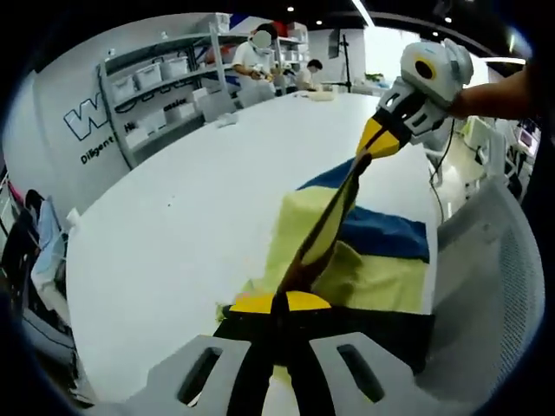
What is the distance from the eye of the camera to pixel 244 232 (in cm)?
32.6

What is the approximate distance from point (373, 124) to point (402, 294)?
0.230 meters

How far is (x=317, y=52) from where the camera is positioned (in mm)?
3517

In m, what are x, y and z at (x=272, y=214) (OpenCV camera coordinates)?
(-0.016, 0.013, 0.351)

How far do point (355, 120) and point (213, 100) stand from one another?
1.957m

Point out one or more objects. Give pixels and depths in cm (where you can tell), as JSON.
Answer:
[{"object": "table", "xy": [200, 208], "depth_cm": 39.4}, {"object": "chair", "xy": [486, 286]}, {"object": "garment", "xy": [363, 251], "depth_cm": 26.5}]

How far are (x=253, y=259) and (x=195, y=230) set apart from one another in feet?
0.487

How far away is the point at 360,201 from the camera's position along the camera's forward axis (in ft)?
1.146

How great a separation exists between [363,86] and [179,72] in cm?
276.9

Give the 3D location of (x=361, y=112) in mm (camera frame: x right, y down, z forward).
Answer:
(462, -552, 893)

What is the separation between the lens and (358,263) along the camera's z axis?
0.826 ft

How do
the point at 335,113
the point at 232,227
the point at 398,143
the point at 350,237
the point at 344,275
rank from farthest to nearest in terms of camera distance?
the point at 335,113 → the point at 232,227 → the point at 350,237 → the point at 344,275 → the point at 398,143

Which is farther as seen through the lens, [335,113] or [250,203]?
[335,113]

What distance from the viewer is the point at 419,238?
25.4 cm

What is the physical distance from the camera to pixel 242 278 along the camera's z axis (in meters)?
0.258

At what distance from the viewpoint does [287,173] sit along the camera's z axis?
456mm

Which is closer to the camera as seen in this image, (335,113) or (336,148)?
(336,148)

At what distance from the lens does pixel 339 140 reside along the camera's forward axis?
0.583 meters
